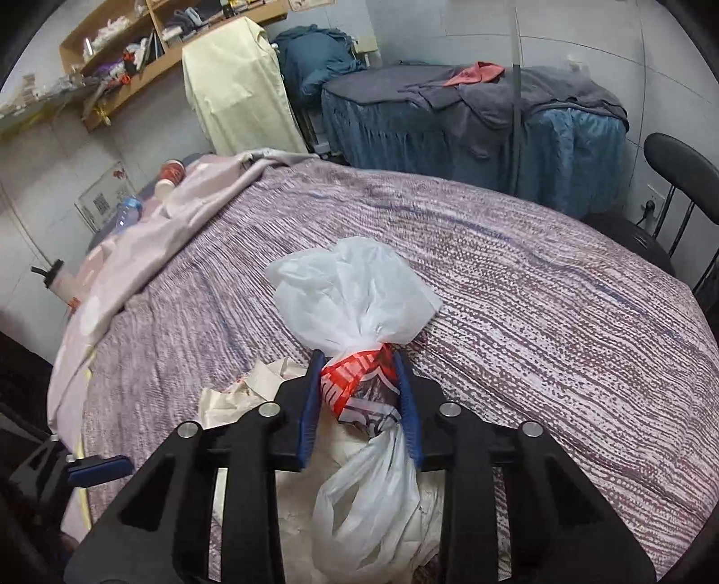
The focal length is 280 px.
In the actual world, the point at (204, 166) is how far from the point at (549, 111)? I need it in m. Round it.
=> Roughly 0.86 m in a straight line.
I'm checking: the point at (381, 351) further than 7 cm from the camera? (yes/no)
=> Yes.
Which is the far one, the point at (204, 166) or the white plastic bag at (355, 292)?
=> The point at (204, 166) is the farther one.
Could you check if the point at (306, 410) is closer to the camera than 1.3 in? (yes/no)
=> No.
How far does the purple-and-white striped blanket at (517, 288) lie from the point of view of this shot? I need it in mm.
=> Roughly 131 mm.
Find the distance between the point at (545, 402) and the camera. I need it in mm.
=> Depth: 93 mm.
